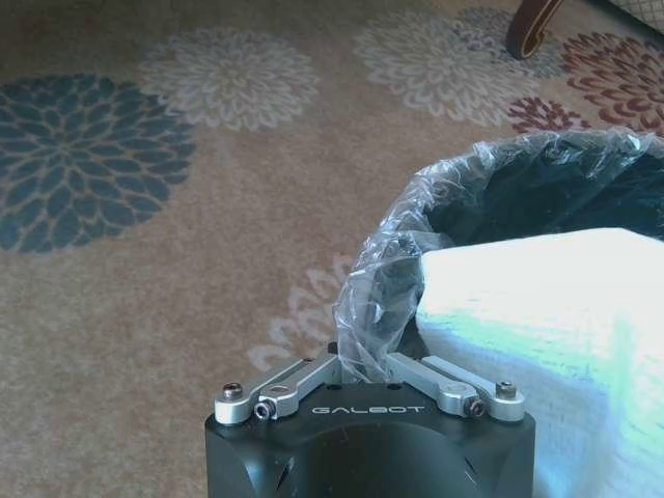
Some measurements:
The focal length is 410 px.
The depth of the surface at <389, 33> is 0.98 m.
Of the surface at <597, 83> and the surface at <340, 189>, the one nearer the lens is the surface at <340, 189>.
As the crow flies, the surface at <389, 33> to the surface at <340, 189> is 0.54 m.
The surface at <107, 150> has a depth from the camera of 0.63 m.
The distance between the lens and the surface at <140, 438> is 0.42 m.
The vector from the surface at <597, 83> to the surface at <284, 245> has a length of 0.95 m.
